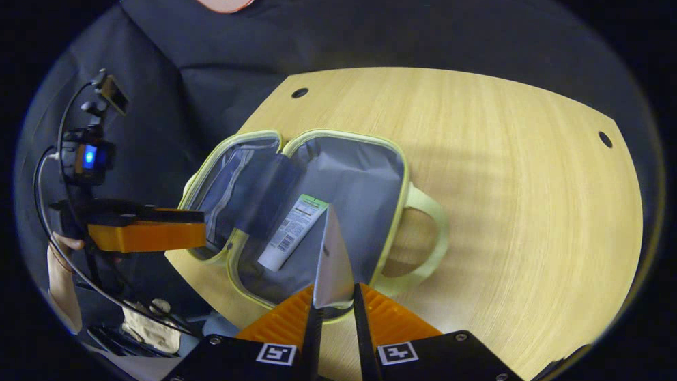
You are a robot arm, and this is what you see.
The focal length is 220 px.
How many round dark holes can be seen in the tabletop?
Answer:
There are two round dark holes in the tabletop.
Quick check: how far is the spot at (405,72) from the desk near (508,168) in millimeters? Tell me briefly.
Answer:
Somewhere around 391 mm.
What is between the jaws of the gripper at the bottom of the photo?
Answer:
The gripper is holding a thin, pale, pointed object.
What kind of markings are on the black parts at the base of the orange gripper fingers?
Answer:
They have square black-and-white markers on them.
